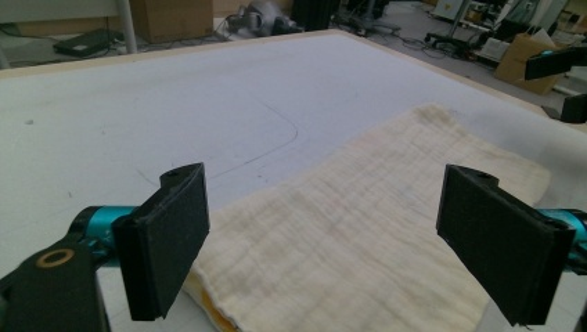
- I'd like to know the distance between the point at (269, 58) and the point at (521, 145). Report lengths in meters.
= 0.334
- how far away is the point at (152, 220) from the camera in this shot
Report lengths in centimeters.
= 6.6
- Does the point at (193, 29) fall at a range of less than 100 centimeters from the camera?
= No
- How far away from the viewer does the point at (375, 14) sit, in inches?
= 138.5
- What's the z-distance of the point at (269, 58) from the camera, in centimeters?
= 43.2
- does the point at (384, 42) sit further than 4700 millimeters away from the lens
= No
